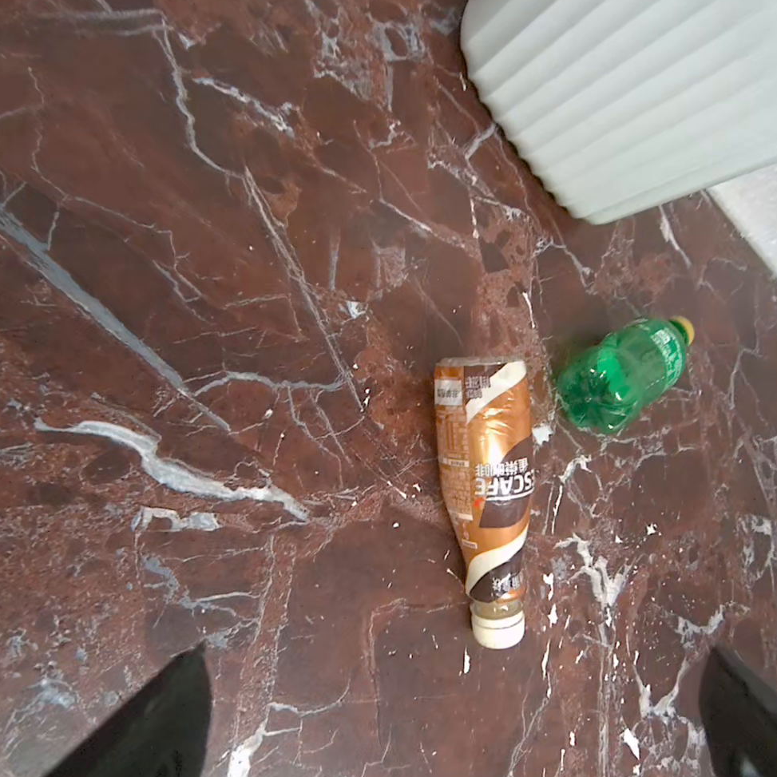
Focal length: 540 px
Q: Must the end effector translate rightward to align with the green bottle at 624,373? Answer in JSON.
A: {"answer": true}
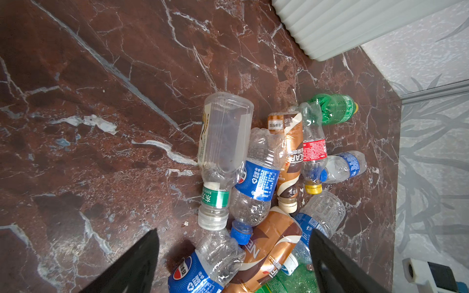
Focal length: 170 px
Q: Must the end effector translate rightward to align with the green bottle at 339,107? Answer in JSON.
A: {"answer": true}
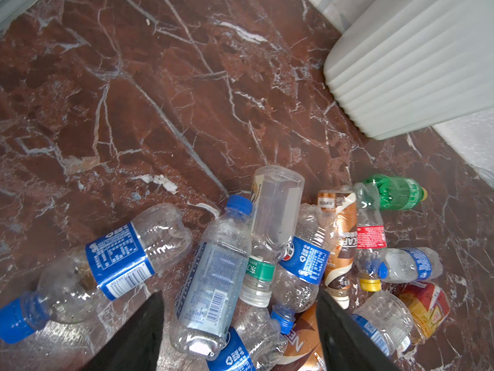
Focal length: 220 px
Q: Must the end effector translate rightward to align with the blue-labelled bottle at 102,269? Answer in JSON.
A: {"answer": false}
